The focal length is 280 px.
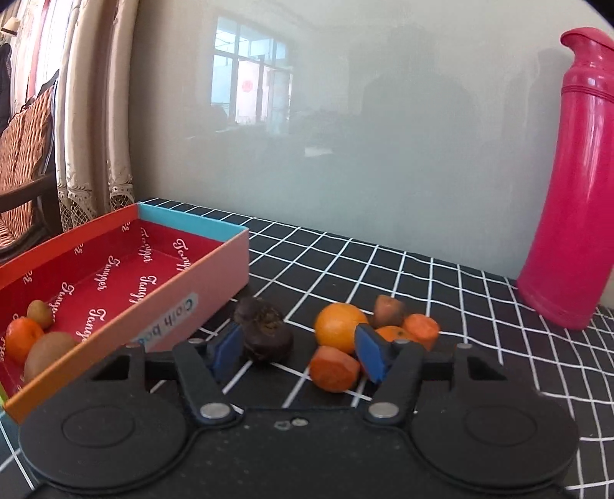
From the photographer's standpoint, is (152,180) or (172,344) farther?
(152,180)

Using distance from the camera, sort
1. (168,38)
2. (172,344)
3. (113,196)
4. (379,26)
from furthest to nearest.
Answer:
1. (113,196)
2. (168,38)
3. (379,26)
4. (172,344)

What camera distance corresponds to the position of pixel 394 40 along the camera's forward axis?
0.966 ft

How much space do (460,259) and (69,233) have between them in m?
0.499

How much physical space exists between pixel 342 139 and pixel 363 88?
8.4 centimetres

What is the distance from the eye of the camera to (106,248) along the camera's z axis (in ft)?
0.891

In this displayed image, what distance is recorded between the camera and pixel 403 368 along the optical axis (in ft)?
0.243

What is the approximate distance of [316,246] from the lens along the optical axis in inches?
14.52

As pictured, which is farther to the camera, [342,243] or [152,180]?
[152,180]

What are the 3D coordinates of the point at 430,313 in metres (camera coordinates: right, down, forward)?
(0.125, 0.051, 0.254)

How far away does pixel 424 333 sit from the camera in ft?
0.646

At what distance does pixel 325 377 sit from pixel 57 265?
0.275 m

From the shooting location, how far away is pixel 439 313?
255 millimetres

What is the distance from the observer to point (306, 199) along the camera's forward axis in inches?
17.52

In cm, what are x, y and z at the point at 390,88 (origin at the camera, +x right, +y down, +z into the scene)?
(12.4, -23.9, 32.8)

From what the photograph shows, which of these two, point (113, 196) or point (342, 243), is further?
point (113, 196)

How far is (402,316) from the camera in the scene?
213 millimetres

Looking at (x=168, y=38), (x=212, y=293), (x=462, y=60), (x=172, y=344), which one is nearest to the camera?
(x=172, y=344)

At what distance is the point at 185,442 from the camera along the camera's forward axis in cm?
4.4

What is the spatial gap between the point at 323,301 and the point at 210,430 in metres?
0.220

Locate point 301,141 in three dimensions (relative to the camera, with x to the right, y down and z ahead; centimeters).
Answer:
(0.0, -18.3, 41.2)

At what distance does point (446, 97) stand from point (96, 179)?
69.6 centimetres

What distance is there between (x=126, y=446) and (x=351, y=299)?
0.808ft
